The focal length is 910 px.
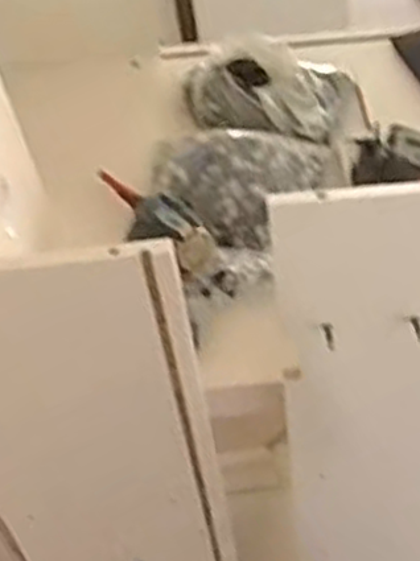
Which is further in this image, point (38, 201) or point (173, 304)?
point (38, 201)

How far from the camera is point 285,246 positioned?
86.3 centimetres

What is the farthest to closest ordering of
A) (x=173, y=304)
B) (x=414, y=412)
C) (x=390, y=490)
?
(x=390, y=490)
(x=414, y=412)
(x=173, y=304)

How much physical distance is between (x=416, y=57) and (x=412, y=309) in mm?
510

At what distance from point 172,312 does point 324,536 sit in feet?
1.649

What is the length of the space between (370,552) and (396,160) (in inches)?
20.87

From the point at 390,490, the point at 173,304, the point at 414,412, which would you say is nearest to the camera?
the point at 173,304

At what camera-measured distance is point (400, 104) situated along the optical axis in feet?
4.038

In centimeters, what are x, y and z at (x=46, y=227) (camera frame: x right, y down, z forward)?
(-19.0, -6.0, 109.4)

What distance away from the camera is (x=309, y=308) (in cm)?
90.7

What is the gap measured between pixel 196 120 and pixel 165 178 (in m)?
0.138

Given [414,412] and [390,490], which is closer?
[414,412]

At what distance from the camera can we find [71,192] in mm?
1227

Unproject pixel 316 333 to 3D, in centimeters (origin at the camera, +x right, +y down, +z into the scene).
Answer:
(10.9, 5.4, 91.9)

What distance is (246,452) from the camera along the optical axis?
3.856ft

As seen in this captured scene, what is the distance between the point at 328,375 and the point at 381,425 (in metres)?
0.118

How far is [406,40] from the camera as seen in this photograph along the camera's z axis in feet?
4.277

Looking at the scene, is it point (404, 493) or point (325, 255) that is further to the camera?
point (404, 493)

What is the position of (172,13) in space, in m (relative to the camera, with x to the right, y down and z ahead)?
(-0.089, -0.654, 2.350)

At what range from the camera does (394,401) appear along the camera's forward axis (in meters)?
0.989

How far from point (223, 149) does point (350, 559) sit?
0.576 meters

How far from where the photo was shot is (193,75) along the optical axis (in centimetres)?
123.0

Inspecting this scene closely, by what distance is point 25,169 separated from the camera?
3.488ft
